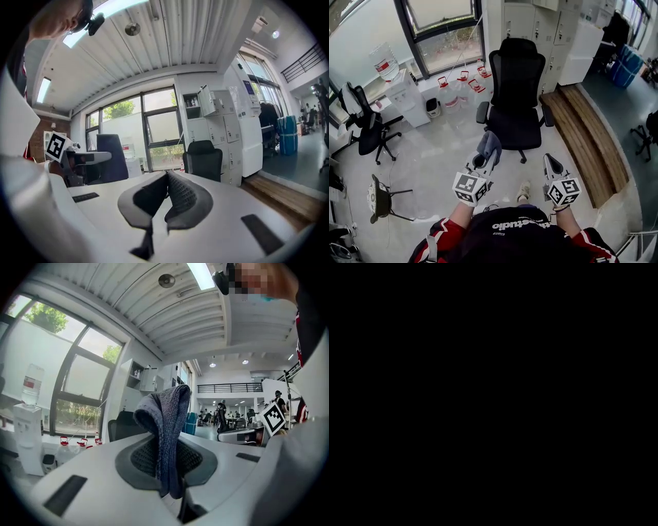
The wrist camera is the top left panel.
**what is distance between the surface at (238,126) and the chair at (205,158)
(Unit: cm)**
84.1 centimeters.

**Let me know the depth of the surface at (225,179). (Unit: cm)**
101.4 centimeters.

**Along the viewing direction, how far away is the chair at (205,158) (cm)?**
96.2 centimeters.

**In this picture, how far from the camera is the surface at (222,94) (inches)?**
44.1 inches.

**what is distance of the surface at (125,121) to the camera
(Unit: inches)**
85.1 inches.

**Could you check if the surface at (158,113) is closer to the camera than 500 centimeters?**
Yes.

